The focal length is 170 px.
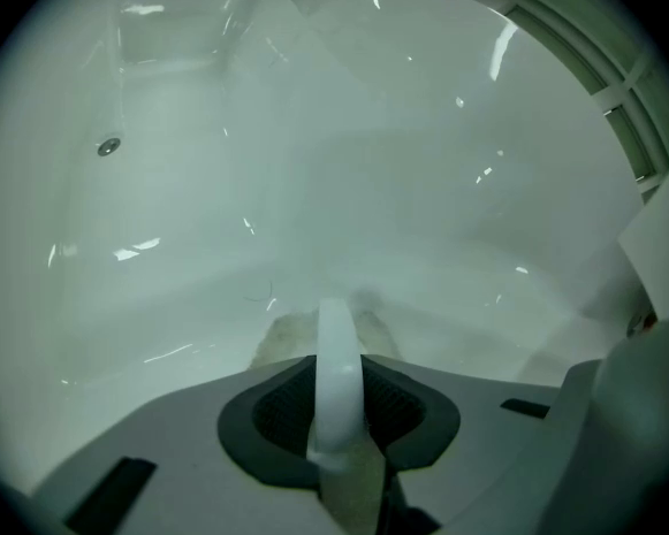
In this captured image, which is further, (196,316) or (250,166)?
(250,166)

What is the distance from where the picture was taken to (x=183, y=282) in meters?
0.23

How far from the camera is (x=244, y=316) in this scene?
25.4cm

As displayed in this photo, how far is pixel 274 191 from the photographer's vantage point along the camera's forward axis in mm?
286

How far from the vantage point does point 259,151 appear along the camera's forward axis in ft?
0.95

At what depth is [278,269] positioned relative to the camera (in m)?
0.30

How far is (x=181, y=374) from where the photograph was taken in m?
0.18

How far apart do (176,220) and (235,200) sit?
117 mm

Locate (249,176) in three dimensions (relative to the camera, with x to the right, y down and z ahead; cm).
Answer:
(-16.7, -18.1, 30.3)

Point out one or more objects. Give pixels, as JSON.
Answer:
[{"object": "cloth", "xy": [289, 334]}]

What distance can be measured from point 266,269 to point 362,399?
0.26 m

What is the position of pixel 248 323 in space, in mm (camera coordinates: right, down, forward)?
(-137, 90, 252)

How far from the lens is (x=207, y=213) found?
27.6 cm

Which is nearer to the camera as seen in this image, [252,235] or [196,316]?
[196,316]

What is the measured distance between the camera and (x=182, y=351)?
194 mm

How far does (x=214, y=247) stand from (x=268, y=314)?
0.498 feet

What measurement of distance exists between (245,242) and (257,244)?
0.02m
